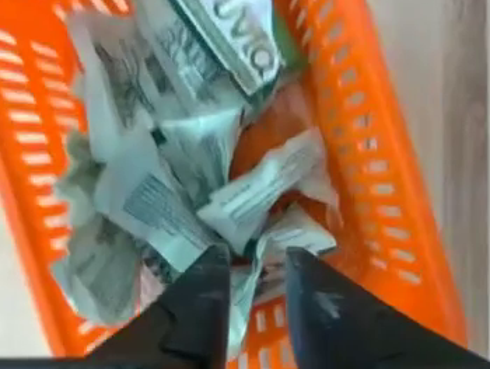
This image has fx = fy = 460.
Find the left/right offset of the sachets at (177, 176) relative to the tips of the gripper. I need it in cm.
2.4cm left

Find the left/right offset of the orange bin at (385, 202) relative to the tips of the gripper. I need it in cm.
3.8cm right

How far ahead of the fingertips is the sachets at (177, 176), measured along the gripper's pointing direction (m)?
approximately 0.040m

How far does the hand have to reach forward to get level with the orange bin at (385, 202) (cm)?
approximately 2.8cm

